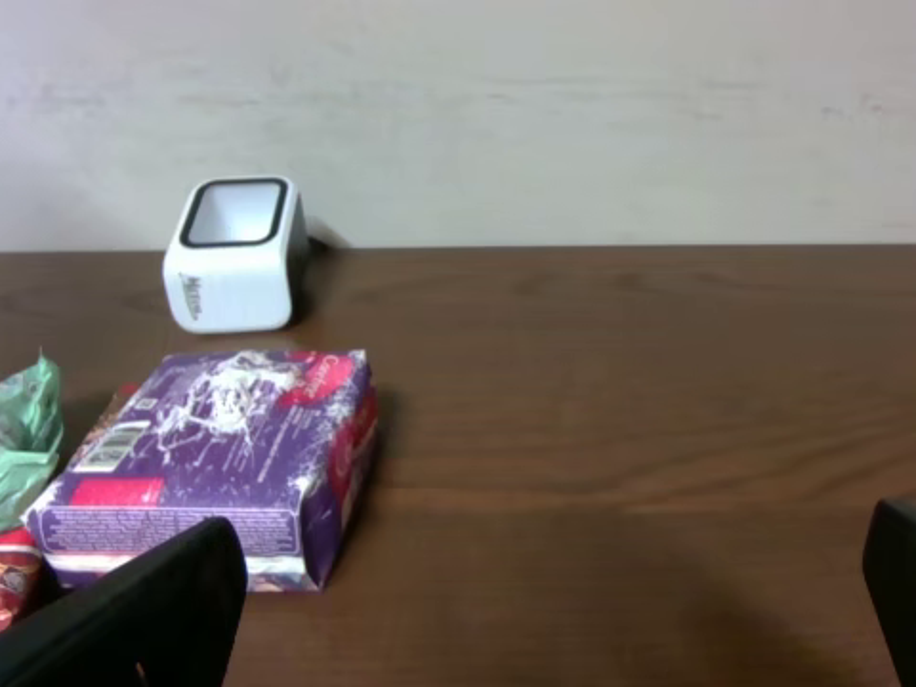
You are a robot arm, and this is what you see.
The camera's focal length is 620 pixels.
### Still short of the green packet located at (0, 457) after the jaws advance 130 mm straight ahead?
Yes

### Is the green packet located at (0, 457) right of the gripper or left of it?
Left

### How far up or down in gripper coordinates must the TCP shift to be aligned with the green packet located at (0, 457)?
Down 101 mm

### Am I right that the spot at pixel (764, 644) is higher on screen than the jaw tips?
No

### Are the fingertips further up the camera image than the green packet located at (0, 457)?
No

